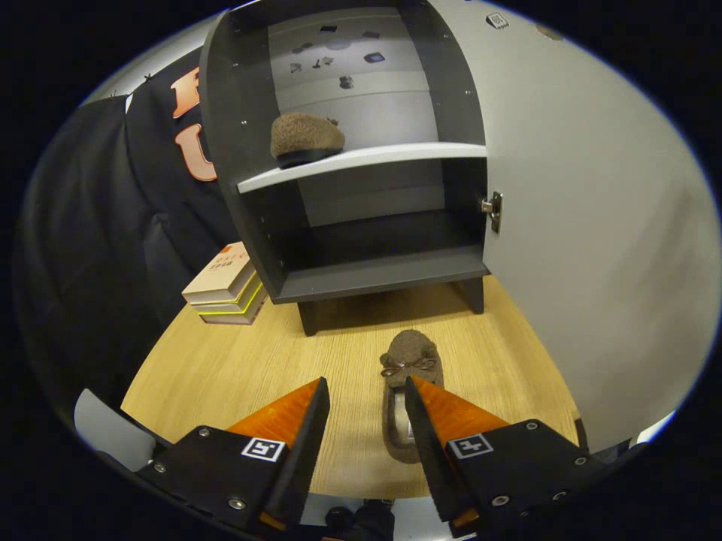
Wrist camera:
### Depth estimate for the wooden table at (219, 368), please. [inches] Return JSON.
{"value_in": 15.4}

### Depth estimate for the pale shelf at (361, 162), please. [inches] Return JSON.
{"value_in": 10.0}

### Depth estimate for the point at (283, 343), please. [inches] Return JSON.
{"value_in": 16.5}

